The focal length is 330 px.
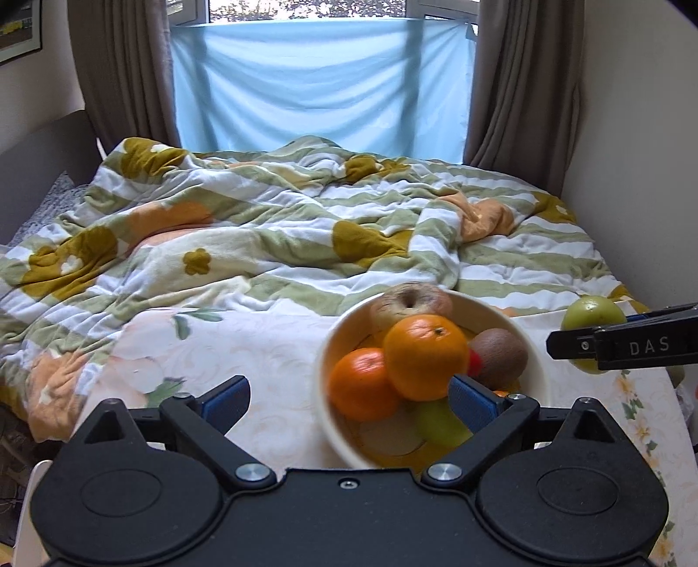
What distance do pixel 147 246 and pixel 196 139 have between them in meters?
0.920

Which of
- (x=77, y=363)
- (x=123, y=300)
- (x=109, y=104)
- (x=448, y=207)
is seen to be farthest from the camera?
(x=109, y=104)

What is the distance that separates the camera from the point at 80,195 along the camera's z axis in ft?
2.770

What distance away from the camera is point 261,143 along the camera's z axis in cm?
131.4

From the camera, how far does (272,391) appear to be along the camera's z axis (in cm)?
26.6

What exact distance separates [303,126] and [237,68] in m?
0.416

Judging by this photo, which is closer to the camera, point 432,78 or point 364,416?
point 364,416

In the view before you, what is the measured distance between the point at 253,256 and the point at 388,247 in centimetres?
28.5

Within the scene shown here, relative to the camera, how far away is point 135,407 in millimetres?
243

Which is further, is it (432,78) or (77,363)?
(432,78)

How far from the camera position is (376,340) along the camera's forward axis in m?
0.256

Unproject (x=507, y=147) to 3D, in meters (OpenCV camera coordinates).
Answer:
(0.652, -0.650, 1.115)

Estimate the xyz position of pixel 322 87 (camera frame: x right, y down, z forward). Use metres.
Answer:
(-0.112, -0.918, 1.148)

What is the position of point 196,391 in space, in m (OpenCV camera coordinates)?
(-0.137, 0.077, 0.261)

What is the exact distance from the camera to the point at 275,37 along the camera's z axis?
0.978 meters

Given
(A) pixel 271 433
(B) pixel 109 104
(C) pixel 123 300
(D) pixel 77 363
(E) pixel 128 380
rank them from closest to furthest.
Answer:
(A) pixel 271 433
(E) pixel 128 380
(D) pixel 77 363
(C) pixel 123 300
(B) pixel 109 104

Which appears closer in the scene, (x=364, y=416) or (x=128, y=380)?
(x=364, y=416)

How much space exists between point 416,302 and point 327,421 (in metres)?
0.115

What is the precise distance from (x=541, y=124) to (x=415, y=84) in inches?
21.78

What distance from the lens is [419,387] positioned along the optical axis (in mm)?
191

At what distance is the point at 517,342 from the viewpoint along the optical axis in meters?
0.251

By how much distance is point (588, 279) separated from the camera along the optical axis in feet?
2.170

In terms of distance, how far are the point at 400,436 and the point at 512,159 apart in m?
1.340
